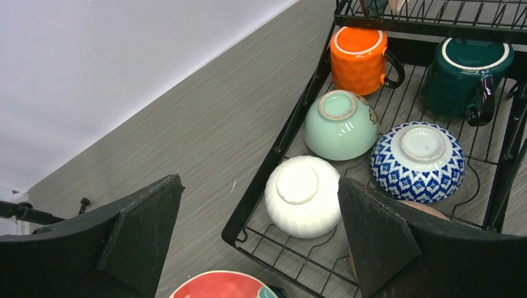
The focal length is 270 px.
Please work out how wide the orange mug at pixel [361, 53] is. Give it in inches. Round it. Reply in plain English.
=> To grasp the orange mug at pixel [361, 53], the gripper must open about 4 in.
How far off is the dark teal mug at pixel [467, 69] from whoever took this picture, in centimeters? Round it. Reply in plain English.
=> The z-distance from the camera to the dark teal mug at pixel [467, 69] is 32 cm.
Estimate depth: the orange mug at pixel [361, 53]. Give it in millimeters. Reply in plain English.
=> Relative to the camera, the orange mug at pixel [361, 53] sits at a depth of 385 mm.
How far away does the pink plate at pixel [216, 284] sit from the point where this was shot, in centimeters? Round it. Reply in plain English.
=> From the viewpoint of this photo, the pink plate at pixel [216, 284] is 37 cm away.
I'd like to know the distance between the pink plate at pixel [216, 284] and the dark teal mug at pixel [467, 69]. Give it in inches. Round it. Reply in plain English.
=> From the pink plate at pixel [216, 284] to the dark teal mug at pixel [467, 69] it is 17 in.
